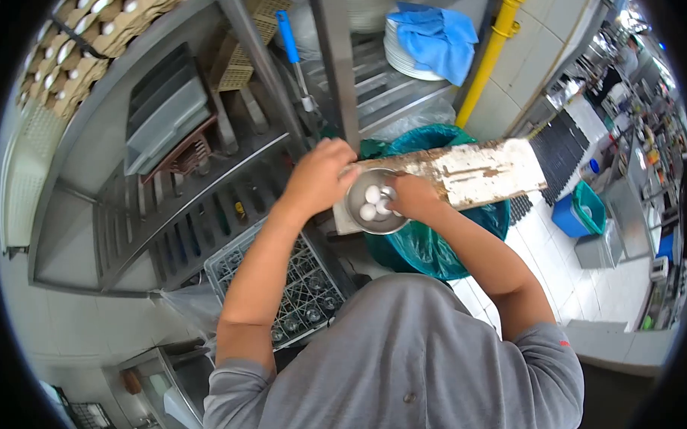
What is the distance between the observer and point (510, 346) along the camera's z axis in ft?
0.639

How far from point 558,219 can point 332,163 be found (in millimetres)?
2075

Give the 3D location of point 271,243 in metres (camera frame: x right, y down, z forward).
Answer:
(-0.113, 0.046, 0.350)

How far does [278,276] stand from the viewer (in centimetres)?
36.6

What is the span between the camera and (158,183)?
1.979 ft

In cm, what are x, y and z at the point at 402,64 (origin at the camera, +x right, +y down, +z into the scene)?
(16.7, -42.5, 54.1)

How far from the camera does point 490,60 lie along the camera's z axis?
18.24 inches

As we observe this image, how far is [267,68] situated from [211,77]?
41.1 cm

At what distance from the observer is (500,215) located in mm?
619

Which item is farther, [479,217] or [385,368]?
[479,217]

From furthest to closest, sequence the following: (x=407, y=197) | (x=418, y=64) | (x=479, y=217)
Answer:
(x=479, y=217) > (x=418, y=64) > (x=407, y=197)

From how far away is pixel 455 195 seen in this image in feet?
2.000

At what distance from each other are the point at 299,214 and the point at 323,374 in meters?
0.238

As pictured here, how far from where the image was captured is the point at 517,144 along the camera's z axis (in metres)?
0.614

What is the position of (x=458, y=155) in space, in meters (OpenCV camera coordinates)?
(0.357, -0.179, 0.638)

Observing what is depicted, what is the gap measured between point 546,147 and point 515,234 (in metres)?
1.022

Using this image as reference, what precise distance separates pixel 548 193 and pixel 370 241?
1.837 m

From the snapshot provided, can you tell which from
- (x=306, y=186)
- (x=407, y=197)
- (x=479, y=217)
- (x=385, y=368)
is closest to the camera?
(x=385, y=368)

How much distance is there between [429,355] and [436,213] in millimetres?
271

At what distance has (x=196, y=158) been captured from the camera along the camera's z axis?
0.597 meters

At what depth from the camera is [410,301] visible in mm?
344

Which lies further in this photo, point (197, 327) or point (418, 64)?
point (197, 327)
